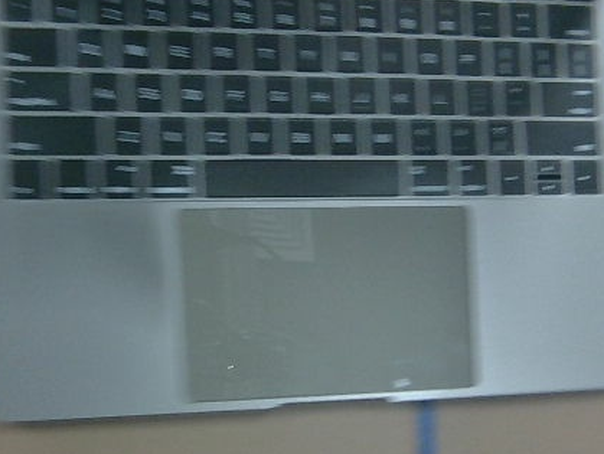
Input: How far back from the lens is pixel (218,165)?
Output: About 0.301 metres.
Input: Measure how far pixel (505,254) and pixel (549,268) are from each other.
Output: About 0.024 metres.
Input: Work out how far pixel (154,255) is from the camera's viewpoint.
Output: About 0.294 metres.
